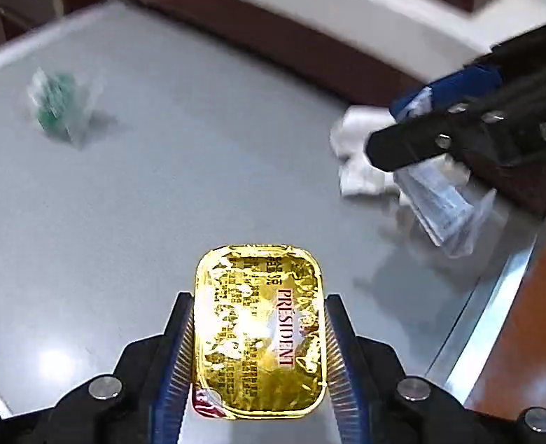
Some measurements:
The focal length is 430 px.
Looking at this photo, what's the depth of the spot at x=23, y=230?
25.6 centimeters
Which is further into the scene, the spot at x=188, y=343 or the spot at x=154, y=285?
The spot at x=154, y=285
How far is the spot at x=138, y=171 from where the picture was taken?
30.0 centimeters
How much more distant than the spot at x=478, y=120 is the spot at x=133, y=83?
23.3 centimeters
Estimate how far the spot at x=188, y=343 lies from the spot at x=478, y=120 in the physical scene.
12.1 centimeters
The spot at x=128, y=279 is how far from the camera?
24.5 centimeters
Distance from the spot at x=23, y=230 to the spot at x=154, y=285?
10.5 centimeters
The spot at x=128, y=279 to the spot at x=138, y=171, how far?
9.0 centimeters
